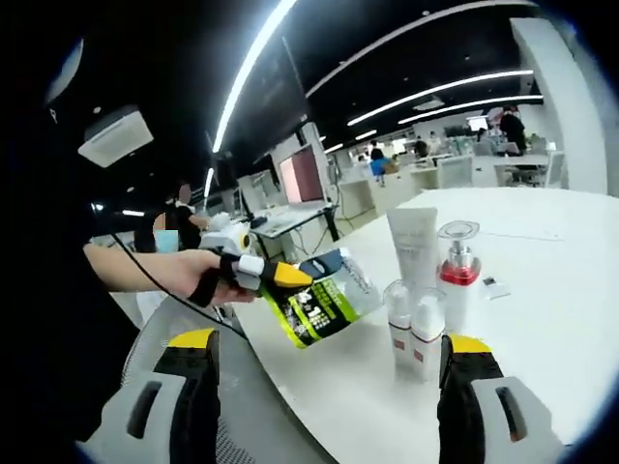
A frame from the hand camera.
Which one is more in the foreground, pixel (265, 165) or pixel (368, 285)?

Closer: pixel (368, 285)

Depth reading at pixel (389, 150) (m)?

Estimated at 4.72 m.

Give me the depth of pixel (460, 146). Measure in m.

Roughly 3.52 m from the viewpoint.

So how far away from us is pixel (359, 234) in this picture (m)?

Estimated at 0.75 m.

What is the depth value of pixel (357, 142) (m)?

About 4.88 m.

